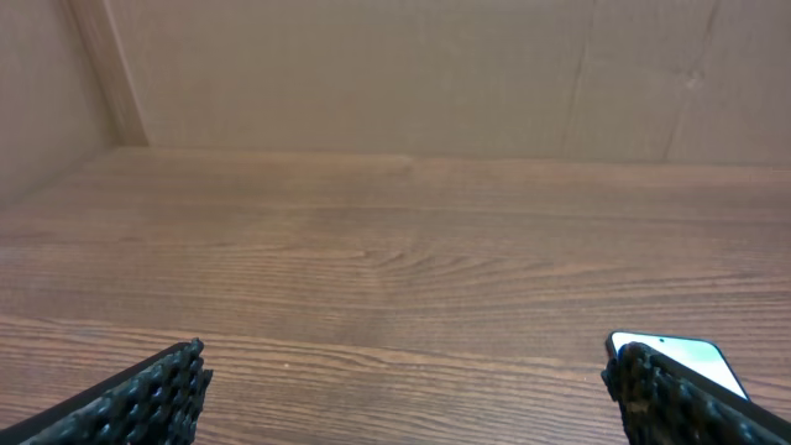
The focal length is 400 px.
**Under 20 centimetres from my fingertips to the phone at 696,352? Answer yes or no.**
No.

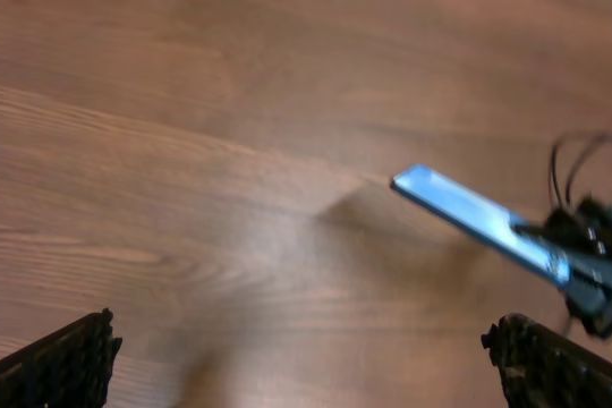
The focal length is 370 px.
**Under 60 centimetres from my fingertips to the phone at 478,215? Answer yes or no.**
Yes.

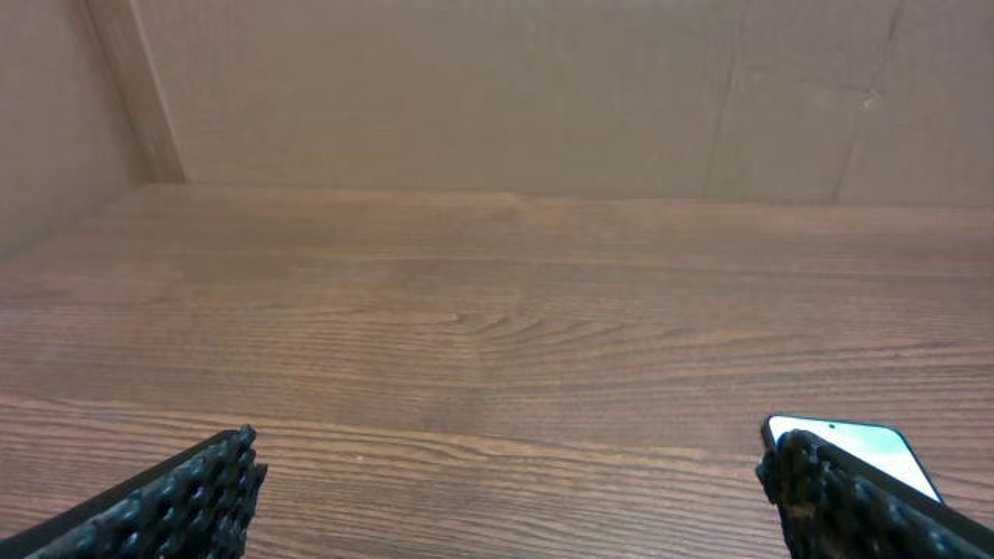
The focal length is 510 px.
**Under 20 centimetres from my fingertips to the phone at 875,443? Answer yes or no.**
No.

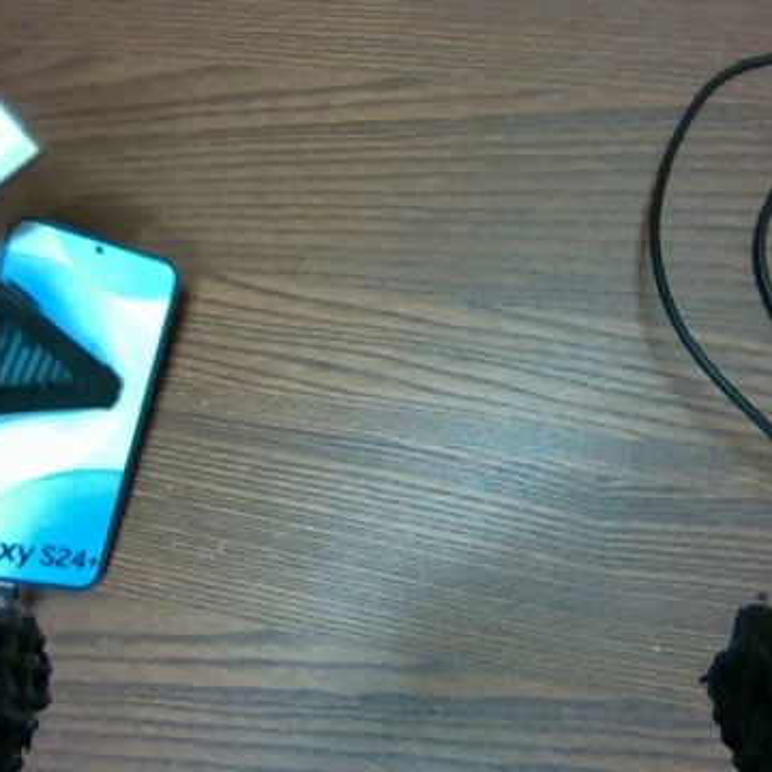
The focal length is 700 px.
**Under 14 centimetres from my fingertips to the phone at 35,470? Answer yes or no.**
No.

